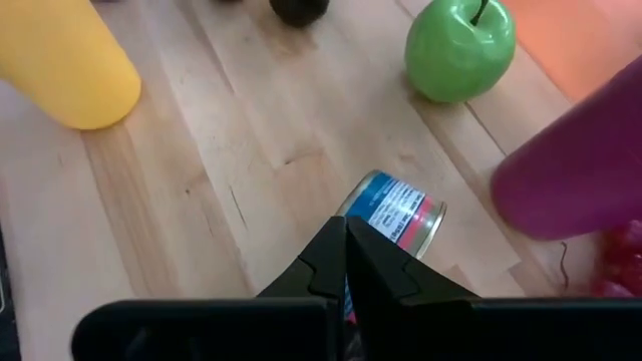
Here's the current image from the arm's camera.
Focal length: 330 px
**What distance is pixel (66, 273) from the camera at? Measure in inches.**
8.5 inches.

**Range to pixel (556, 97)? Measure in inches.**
The camera is 11.5 inches from pixel (556, 97).

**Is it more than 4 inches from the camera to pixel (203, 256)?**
yes

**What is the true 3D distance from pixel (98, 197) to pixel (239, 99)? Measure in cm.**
12.9 centimetres

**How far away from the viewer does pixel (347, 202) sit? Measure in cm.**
I'd estimate 16.4 centimetres.

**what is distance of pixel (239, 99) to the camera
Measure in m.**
The depth is 0.275 metres.

